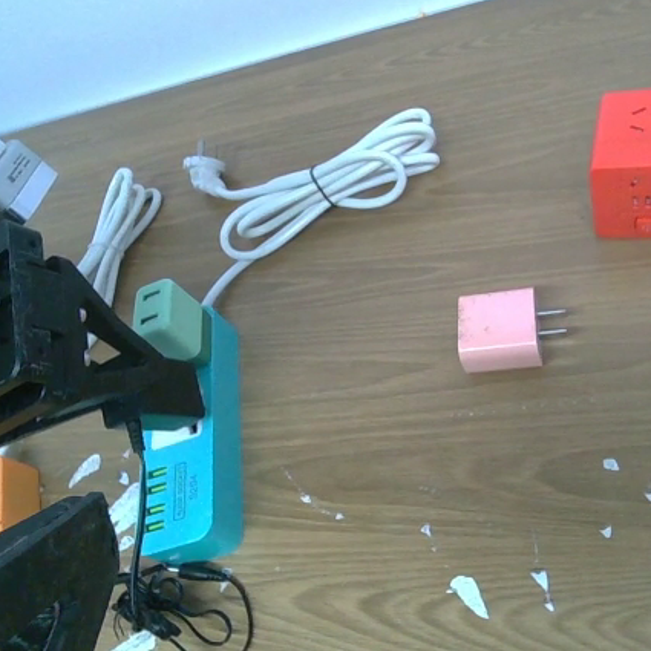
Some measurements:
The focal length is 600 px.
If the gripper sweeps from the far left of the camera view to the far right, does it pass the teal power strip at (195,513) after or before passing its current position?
Before
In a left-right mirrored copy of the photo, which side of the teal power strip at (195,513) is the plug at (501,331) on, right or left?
Left
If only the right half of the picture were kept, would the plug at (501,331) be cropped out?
No
